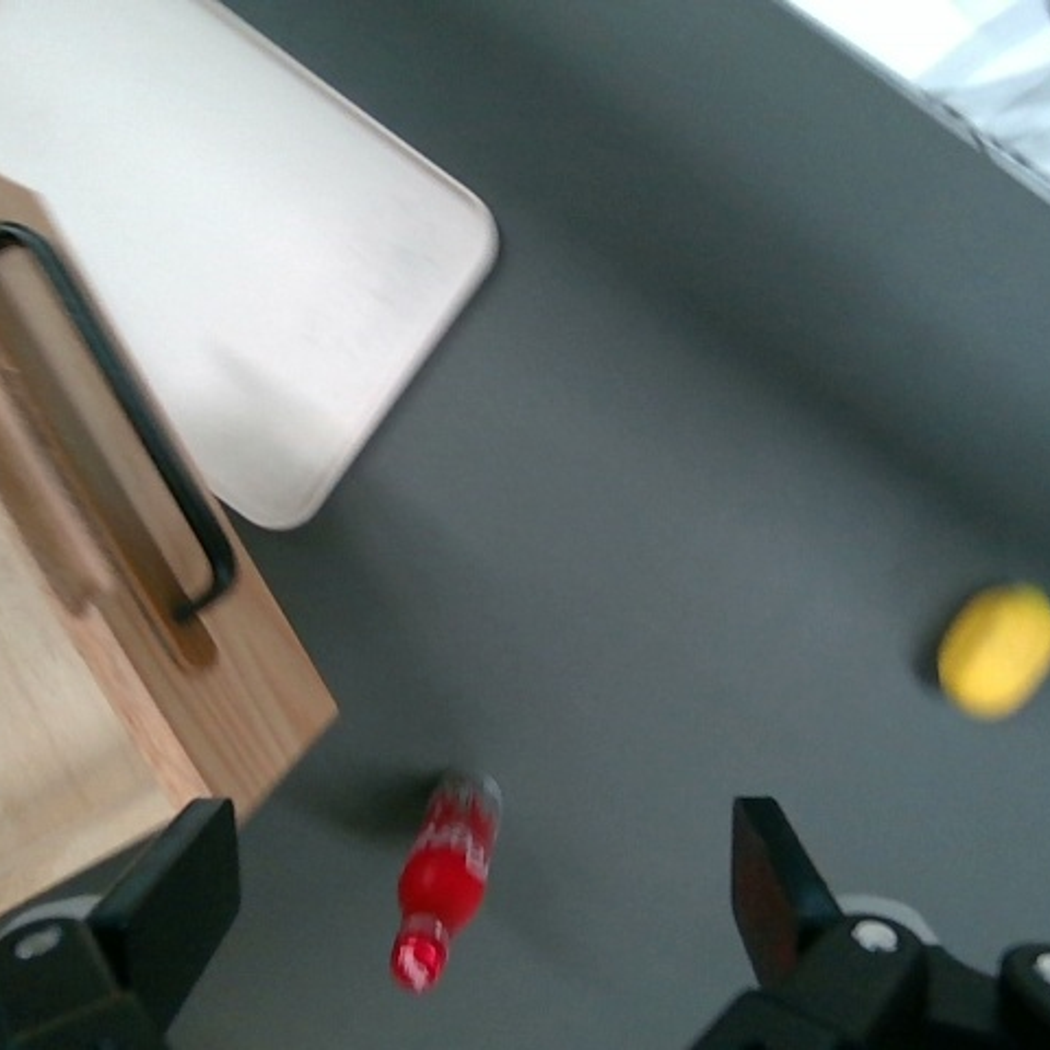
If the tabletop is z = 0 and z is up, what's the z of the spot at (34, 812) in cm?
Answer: about 21.7 cm
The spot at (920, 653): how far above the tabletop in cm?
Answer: about 0.0 cm
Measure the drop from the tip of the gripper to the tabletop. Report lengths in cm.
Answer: about 43.5 cm
